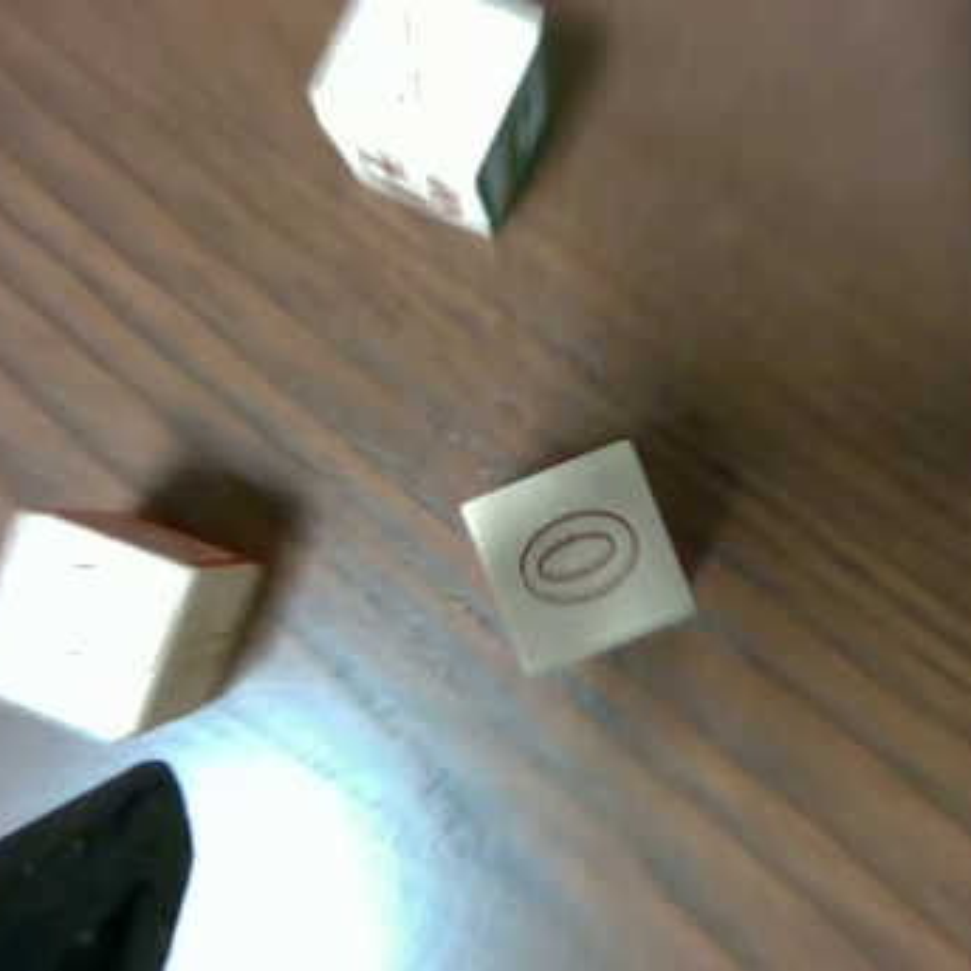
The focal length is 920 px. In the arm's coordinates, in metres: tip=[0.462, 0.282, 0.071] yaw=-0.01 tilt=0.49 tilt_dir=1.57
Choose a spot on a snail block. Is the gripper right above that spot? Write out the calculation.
Snail block: at (565, 532)
Spot straight below the gripper: (602, 714)
Gap right in the image ~ -0.005 m
Gap up in the image ~ 0.034 m
Image right, in the arm's axes = (cos(yaw), sin(yaw)) = (cos(-0.01), sin(-0.01)) = (1.000, -0.010)
Image up, in the arm's axes = (-sin(yaw), cos(yaw)) = (0.010, 1.000)
Move = gap right * image right + gap up * image up = -0.005 * (1.000, -0.010) + 0.034 * (0.010, 1.000) = (-0.005, 0.034) m
Target = tip + move = (0.462, 0.282) + (-0.005, 0.034) = (0.457, 0.316) m
Distance to move = sqrt((-0.005)**2 + 0.034**2) = 0.034 m
Lined up (within 0.02 m)? 0.034 >= 0.02, so no
